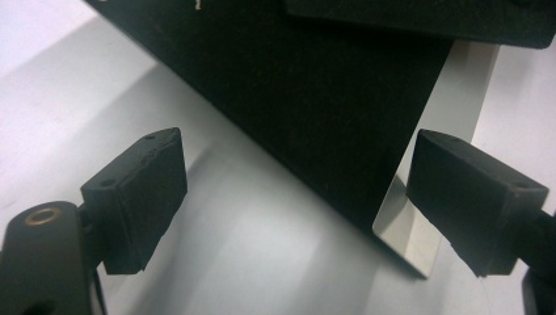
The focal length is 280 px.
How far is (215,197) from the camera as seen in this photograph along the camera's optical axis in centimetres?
10.1

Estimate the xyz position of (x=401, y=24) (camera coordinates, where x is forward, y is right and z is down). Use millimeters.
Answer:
(119, 53, -56)

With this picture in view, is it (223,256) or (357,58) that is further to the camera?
(357,58)

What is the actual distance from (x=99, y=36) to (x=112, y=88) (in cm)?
3.0

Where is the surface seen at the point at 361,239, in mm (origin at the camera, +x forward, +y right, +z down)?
(104, 31, 30)

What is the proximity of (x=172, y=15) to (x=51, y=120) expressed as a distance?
63 mm

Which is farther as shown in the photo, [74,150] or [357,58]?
[357,58]

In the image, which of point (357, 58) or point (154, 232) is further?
point (357, 58)

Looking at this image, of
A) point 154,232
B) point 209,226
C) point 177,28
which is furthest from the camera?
point 177,28

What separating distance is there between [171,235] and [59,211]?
1.47 inches

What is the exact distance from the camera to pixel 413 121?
0.393 ft

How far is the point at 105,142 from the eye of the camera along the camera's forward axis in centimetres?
10.2

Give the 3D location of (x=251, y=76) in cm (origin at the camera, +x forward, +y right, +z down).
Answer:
(11.0, -1.0, -3.1)

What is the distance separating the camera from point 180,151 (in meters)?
0.088

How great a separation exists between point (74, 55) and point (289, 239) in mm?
113

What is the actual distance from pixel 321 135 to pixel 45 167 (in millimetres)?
96

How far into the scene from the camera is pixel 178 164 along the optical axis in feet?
0.288

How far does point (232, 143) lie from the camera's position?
0.365 ft

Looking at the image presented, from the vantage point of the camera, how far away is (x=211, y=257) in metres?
0.092

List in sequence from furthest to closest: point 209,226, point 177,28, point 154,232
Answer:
point 177,28
point 209,226
point 154,232

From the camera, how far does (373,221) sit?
0.106m

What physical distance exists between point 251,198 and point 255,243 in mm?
16

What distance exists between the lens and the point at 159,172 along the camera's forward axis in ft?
0.252
